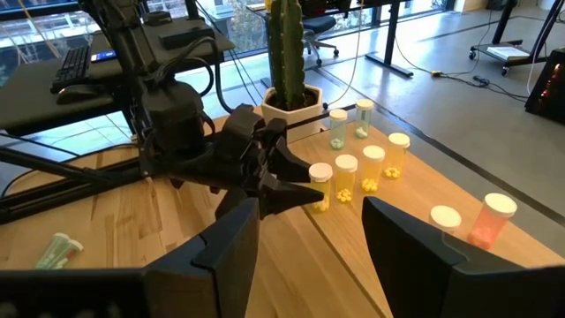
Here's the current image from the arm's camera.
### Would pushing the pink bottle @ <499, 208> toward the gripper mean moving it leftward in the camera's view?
yes

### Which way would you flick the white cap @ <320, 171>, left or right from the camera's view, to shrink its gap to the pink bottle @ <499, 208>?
right

